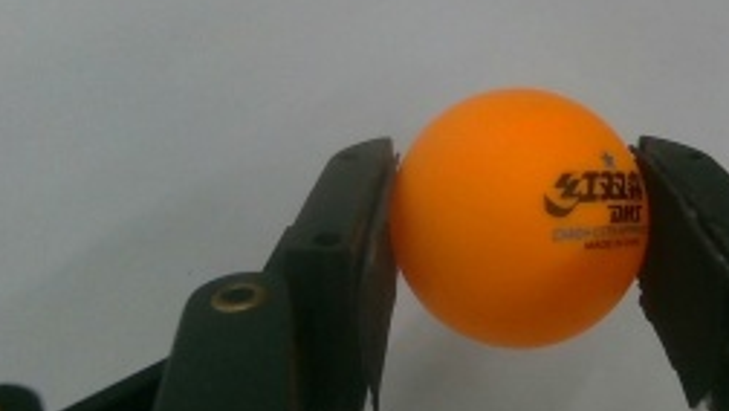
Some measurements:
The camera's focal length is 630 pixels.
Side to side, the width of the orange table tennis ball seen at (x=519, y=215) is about 1.3 inches.
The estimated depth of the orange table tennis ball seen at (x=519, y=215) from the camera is 2.8 inches.
